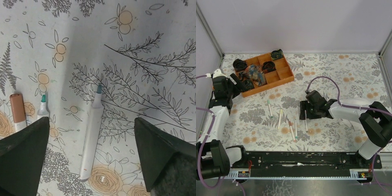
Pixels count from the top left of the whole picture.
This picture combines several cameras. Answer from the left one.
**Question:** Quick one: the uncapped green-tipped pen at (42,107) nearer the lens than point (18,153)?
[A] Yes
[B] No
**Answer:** B

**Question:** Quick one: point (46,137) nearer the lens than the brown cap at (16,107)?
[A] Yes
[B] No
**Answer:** A

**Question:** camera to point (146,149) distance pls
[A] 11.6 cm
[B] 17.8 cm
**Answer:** A

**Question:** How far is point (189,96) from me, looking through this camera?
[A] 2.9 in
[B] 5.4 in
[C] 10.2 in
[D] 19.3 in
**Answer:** B

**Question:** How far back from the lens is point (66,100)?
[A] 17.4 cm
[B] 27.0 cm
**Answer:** A

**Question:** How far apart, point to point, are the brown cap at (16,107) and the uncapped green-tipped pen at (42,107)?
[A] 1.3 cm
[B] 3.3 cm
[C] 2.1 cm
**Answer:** B

